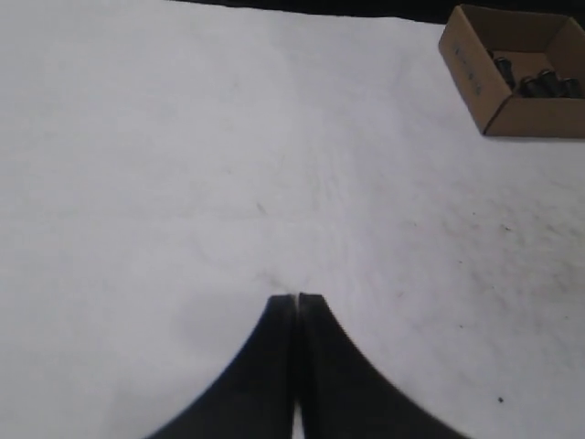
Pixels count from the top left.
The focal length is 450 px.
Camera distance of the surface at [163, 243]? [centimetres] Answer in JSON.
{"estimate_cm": 32.7}
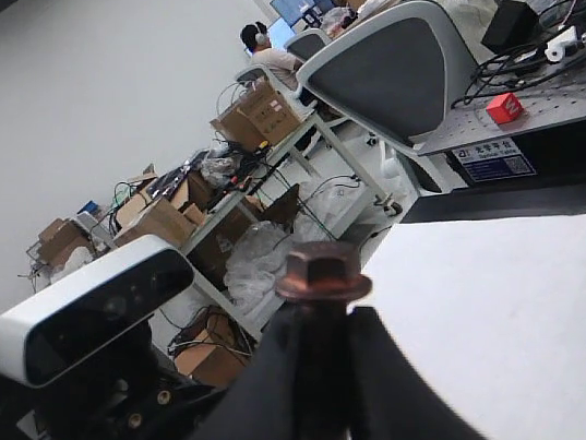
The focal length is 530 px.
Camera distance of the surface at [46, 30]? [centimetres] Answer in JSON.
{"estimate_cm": 322.3}
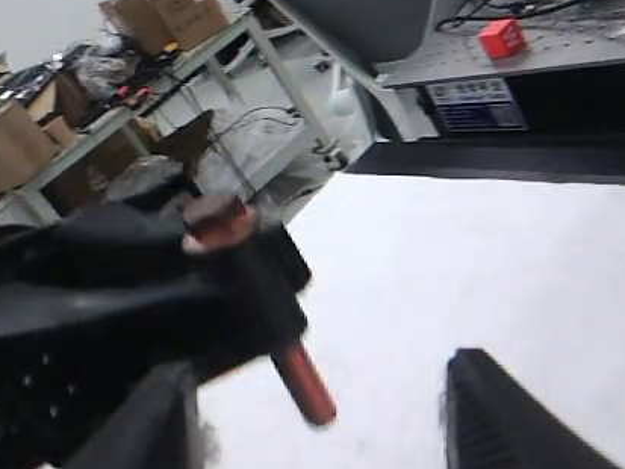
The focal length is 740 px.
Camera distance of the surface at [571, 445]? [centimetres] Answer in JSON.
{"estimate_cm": 8.9}
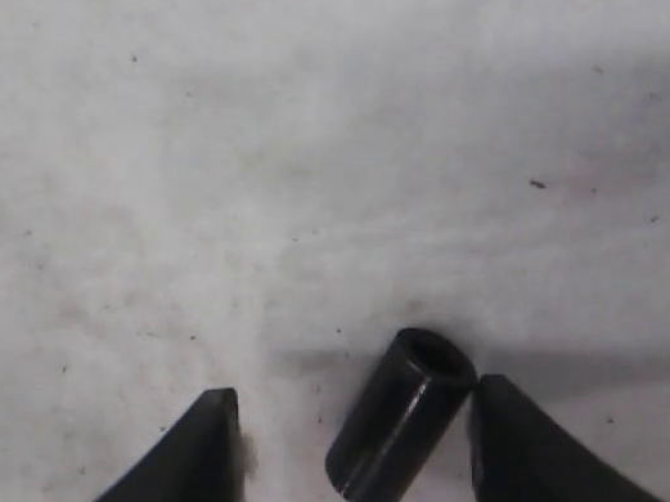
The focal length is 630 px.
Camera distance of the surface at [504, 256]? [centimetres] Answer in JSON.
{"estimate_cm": 12.8}
